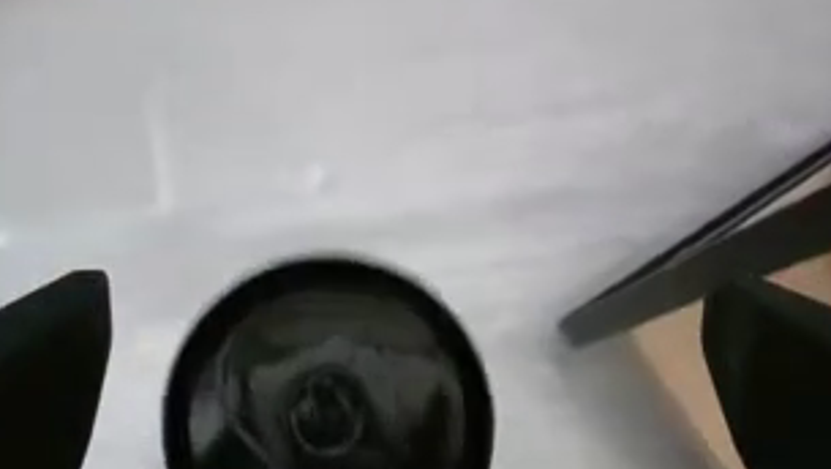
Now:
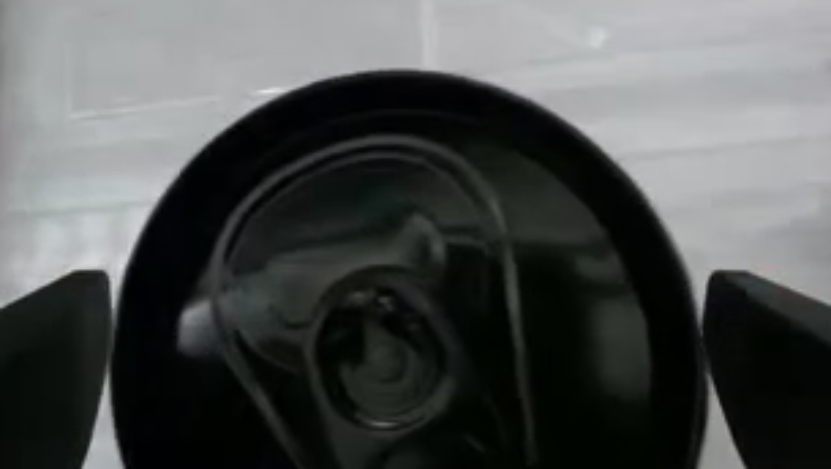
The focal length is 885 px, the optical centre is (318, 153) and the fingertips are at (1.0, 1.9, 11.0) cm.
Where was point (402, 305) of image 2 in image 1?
[335, 384]
